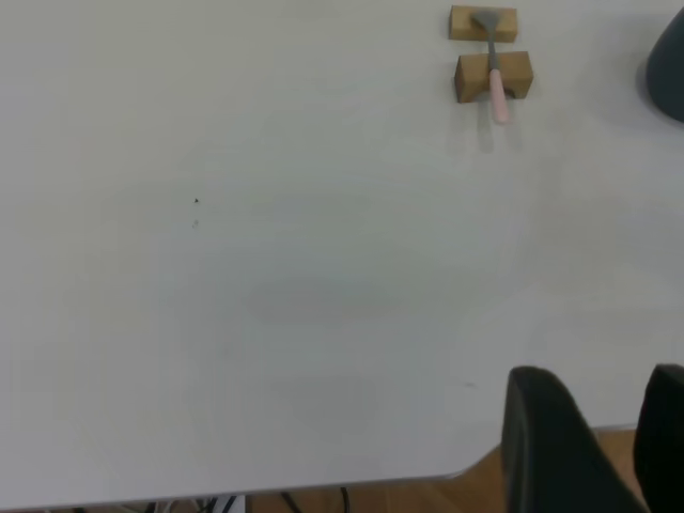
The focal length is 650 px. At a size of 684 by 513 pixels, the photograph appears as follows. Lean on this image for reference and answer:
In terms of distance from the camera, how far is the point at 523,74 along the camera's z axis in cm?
57.1

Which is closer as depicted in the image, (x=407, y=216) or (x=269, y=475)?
(x=269, y=475)

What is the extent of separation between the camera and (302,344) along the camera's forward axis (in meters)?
0.49

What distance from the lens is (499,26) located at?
0.62 meters

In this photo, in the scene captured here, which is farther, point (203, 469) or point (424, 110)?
point (424, 110)

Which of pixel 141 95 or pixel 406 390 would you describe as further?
pixel 141 95

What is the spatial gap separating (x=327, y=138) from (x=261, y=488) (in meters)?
0.30

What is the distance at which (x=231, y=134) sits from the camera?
0.58 metres

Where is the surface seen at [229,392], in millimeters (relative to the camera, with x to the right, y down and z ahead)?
(-88, 94, 479)

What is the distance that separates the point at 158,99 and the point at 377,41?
21.2cm

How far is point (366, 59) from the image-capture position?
2.022ft

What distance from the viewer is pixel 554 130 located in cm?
58.0

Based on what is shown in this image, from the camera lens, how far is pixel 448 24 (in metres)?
0.64

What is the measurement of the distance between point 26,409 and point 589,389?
40.6cm

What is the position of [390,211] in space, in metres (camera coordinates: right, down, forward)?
(0.034, -0.044, 0.545)

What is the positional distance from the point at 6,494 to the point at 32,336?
11.4 centimetres

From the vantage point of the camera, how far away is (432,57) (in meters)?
0.62
